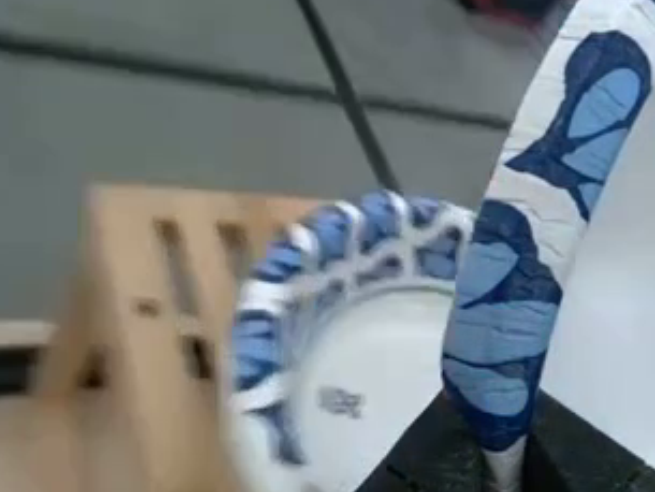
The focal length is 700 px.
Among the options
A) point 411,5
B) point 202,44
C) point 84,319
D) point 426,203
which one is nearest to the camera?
point 426,203

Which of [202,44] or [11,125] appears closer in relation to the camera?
[11,125]

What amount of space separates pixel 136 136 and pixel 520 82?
1897mm

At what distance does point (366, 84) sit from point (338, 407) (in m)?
2.267

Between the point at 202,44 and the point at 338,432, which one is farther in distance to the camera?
the point at 202,44

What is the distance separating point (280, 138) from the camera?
203.1cm

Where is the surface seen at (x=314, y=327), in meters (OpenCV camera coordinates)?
(-0.004, 0.030, 0.257)

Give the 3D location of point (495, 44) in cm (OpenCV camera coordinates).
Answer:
(77.7, -92.8, 318.8)

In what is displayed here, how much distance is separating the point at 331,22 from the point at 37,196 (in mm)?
1408

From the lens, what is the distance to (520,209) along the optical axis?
0.259 feet

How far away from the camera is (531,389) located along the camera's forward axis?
81mm

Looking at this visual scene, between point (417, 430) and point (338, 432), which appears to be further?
point (338, 432)

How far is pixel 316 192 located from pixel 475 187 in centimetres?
65.0

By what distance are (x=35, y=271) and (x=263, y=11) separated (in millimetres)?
1354

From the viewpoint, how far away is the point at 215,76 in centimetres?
209.0

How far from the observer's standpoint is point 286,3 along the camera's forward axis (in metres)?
2.534

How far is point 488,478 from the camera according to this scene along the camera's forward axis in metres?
0.082

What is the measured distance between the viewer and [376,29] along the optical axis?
271.8cm

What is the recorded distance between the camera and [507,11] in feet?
10.914

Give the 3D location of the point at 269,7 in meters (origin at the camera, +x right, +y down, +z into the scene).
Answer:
(-0.185, -0.803, 2.457)

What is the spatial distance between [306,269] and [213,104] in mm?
1820

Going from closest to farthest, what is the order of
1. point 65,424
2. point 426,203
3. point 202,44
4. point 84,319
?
point 426,203 → point 84,319 → point 65,424 → point 202,44

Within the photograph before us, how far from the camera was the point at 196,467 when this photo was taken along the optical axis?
221 millimetres
